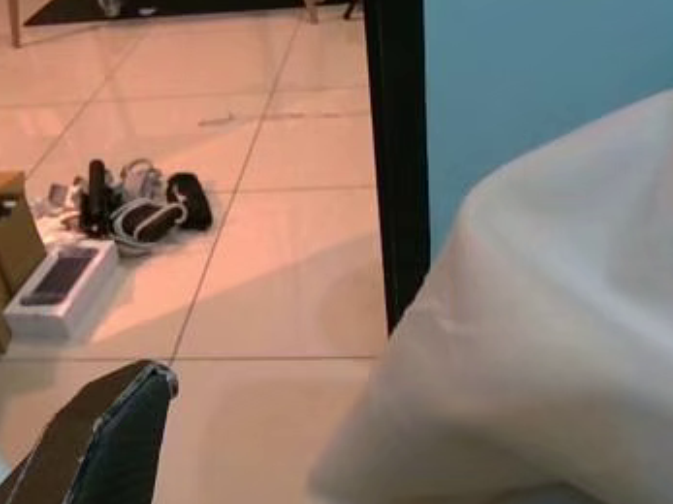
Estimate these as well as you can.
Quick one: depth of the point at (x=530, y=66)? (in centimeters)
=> 42.7
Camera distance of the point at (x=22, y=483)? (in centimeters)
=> 7.9
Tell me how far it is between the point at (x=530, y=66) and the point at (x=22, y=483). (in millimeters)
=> 392
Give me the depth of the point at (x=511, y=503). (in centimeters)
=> 10.6
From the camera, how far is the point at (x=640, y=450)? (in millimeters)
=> 75
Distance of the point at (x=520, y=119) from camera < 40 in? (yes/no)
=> yes
